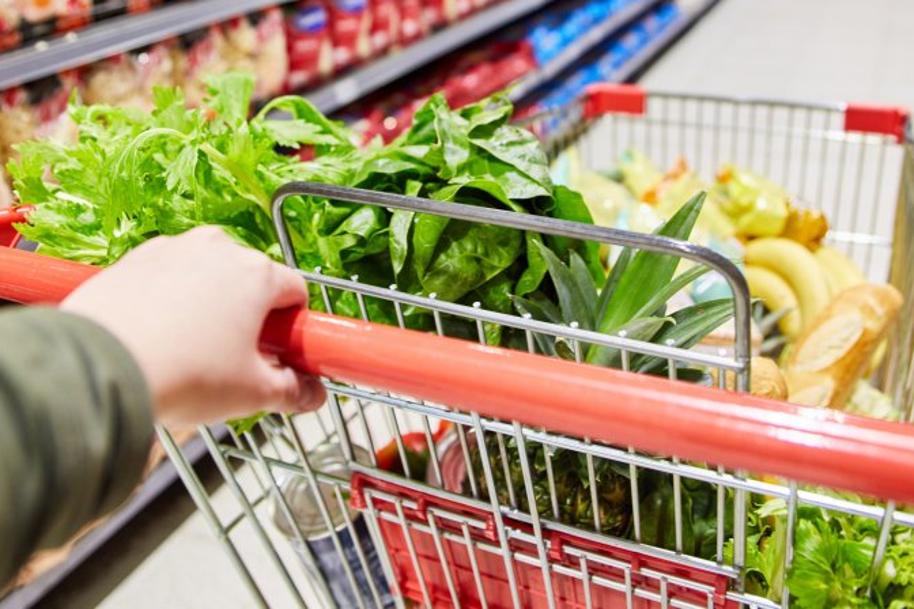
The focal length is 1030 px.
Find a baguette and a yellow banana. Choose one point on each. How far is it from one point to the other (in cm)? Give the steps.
Baguette: at (843, 339), depth ≈ 104.0 cm
Yellow banana: at (793, 272), depth ≈ 125.6 cm
Difference across the image ≈ 6.1 cm
Depth difference = 125.6 − 104.0 = 21.6 cm
Straight-line distance = √(difference across the image² + depth difference²) = √(6.1² + 21.6²) = 22.4 cm
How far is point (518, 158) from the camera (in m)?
0.856
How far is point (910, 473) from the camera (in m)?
0.545
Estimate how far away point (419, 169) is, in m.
0.863
